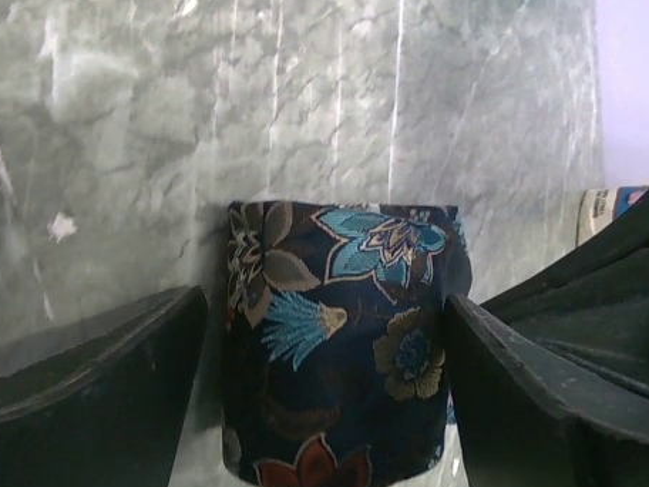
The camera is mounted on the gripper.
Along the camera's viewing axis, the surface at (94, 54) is 5.2 inches out.
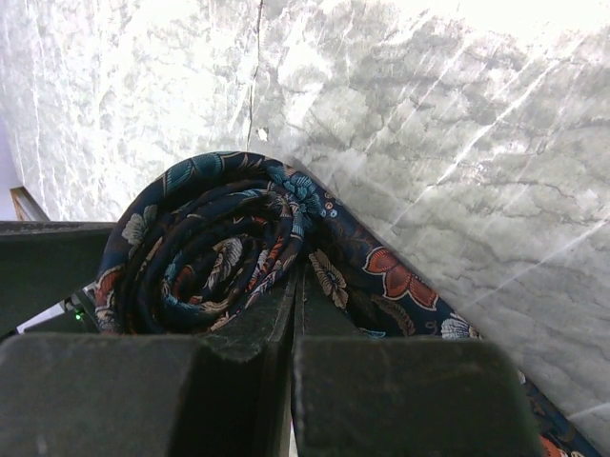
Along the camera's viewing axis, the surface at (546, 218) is 3.7 inches out.
